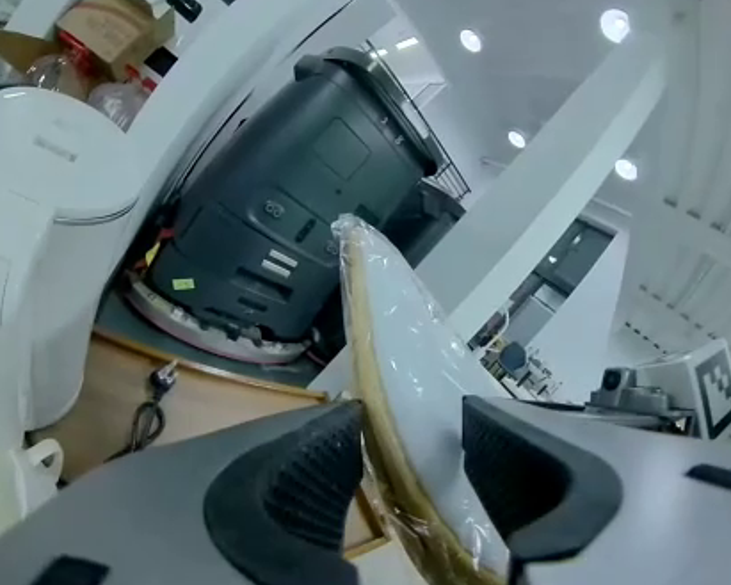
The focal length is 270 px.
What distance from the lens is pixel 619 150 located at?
64.0 centimetres

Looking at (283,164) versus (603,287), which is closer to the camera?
(283,164)

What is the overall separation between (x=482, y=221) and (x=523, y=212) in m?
0.136

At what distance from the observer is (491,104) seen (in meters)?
4.459

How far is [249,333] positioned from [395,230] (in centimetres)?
76.1

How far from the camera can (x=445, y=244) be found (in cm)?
86.3

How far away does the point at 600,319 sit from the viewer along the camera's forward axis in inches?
159.53

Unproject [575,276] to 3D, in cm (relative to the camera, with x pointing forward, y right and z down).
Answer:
(486.6, 466.1, -31.3)

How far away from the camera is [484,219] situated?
31.12 inches

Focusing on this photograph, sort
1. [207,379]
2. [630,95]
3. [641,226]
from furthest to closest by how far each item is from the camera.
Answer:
[641,226]
[630,95]
[207,379]

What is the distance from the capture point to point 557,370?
4271mm

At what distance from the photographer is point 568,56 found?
230.4 cm

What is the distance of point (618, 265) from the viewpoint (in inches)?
160.37

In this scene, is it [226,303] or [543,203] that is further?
[226,303]

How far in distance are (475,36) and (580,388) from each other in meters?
6.695

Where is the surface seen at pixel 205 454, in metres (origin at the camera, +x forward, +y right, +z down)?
(0.058, -0.041, 0.040)

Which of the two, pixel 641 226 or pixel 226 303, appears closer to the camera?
pixel 226 303

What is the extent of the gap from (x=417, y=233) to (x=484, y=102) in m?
5.612

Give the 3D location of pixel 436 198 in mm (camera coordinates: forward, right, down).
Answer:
(1136, 315, -430)

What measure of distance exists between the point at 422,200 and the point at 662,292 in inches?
146.12

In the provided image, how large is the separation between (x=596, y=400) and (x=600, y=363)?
5713mm

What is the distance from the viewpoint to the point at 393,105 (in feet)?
2.104

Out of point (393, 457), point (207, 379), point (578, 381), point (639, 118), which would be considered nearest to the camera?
point (393, 457)
